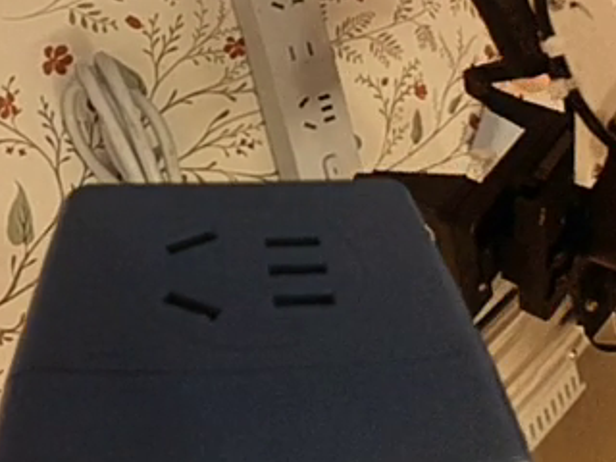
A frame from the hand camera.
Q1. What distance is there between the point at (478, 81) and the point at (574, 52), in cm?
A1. around 12.3 cm

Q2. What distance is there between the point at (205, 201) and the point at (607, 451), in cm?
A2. around 66.2 cm

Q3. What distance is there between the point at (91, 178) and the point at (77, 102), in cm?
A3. around 4.0 cm

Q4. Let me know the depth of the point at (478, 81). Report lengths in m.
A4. around 0.328 m

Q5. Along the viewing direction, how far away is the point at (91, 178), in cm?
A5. around 32.8 cm

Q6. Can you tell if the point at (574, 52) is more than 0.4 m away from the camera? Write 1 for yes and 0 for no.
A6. 0

